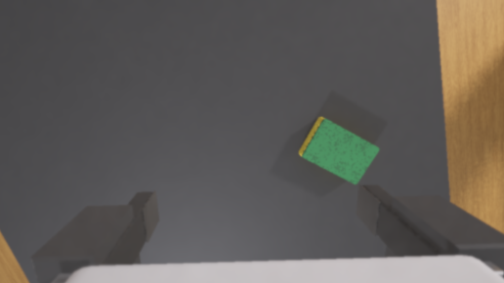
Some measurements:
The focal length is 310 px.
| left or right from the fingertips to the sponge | right |
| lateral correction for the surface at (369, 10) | right |
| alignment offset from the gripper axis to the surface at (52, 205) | left: 30.2 centimetres, then down: 13.5 centimetres |
